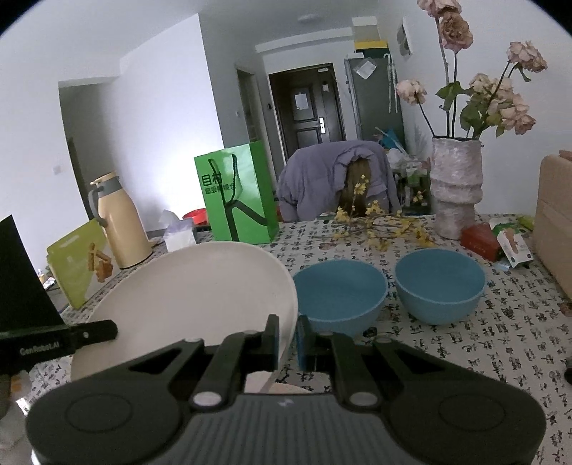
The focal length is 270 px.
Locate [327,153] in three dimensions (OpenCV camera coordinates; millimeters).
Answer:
(207, -532, 1266)

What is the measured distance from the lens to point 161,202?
3420 millimetres

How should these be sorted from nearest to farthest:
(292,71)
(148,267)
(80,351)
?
(80,351) < (148,267) < (292,71)

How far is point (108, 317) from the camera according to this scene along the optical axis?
196 mm

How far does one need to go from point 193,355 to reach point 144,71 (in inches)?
153.62

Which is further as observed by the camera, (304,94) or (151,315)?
(304,94)

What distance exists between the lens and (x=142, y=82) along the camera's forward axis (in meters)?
2.551

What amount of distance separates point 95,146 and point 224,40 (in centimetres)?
258.3

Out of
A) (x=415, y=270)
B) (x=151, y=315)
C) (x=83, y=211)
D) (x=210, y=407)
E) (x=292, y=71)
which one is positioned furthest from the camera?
(x=292, y=71)

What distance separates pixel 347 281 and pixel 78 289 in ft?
2.443

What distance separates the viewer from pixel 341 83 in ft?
13.107

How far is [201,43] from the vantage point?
7.233 ft

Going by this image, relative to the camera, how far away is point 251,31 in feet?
9.820

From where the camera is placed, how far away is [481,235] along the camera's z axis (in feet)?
1.610

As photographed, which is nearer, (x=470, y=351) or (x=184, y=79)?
(x=470, y=351)

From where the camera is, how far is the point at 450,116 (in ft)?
3.968

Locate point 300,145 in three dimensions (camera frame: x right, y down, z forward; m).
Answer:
(0.261, -2.212, 4.876)

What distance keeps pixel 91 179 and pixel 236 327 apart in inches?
191.60

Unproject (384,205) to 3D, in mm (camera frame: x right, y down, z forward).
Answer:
(485, -260, 1237)

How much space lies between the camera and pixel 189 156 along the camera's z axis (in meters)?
2.978

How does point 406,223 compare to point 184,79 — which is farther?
point 184,79

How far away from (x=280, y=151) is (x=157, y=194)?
2.526 meters

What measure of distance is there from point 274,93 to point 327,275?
5127 millimetres
